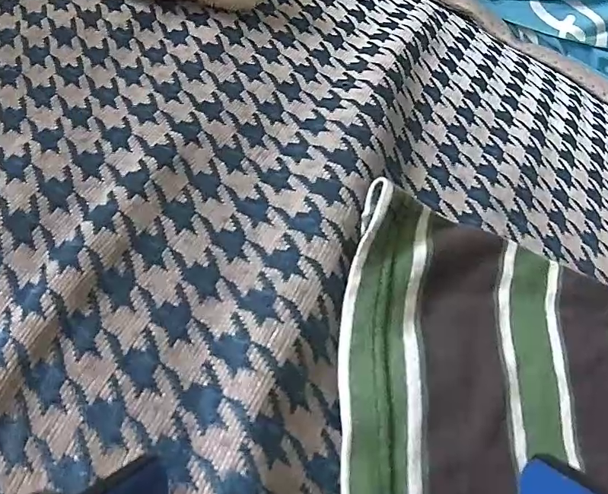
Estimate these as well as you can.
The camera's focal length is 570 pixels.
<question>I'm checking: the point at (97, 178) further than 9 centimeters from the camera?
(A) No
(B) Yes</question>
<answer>B</answer>
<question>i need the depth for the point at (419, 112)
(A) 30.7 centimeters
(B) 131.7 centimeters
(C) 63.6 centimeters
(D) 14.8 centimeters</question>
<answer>A</answer>
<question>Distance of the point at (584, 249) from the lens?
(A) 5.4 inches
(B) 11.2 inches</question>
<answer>B</answer>
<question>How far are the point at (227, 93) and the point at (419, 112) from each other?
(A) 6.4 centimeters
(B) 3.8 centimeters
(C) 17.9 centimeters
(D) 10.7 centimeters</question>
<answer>D</answer>
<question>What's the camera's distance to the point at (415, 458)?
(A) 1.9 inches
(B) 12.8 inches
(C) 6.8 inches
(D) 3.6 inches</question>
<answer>C</answer>
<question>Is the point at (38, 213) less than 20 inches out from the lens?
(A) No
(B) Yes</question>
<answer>B</answer>
